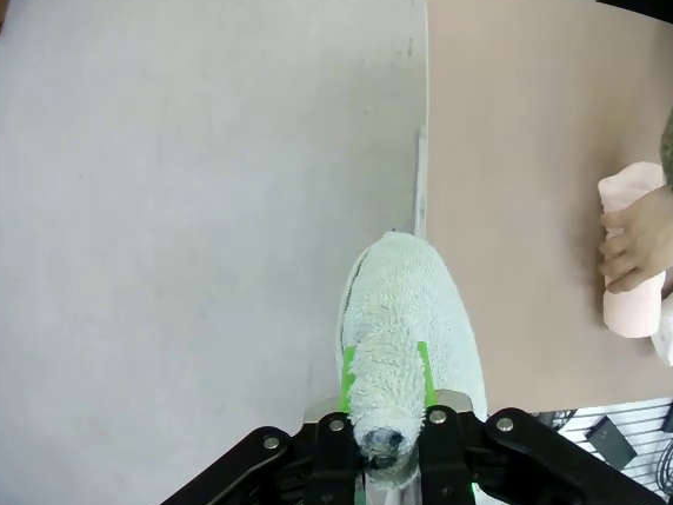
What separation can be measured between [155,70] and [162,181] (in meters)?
0.417

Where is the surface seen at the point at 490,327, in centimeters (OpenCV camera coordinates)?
(21.2, 10.4, 55.8)

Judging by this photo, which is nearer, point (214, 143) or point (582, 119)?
point (582, 119)

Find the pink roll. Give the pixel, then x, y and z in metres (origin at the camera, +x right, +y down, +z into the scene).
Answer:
(632, 309), at (0.376, 0.071, 0.449)

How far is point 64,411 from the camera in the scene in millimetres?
1433

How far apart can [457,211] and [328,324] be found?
0.959 meters

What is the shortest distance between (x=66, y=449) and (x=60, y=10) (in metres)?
1.858

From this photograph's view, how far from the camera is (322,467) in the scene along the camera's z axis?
0.093m

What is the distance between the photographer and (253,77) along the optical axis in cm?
134.2

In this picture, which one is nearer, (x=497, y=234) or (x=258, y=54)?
(x=497, y=234)

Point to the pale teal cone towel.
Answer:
(405, 319)

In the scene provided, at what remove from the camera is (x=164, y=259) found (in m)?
1.404

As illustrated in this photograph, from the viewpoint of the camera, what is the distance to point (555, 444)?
0.092m

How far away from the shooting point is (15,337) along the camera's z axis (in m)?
1.410

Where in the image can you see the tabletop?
(520,177)

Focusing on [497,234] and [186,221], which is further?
[186,221]

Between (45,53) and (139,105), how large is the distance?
0.565 m

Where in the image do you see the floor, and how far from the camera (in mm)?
(180, 200), 1384 mm

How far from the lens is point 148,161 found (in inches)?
54.21

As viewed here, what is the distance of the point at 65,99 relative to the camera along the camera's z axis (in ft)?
4.432

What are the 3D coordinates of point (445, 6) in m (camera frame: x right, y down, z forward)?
(0.150, -0.338, 0.509)
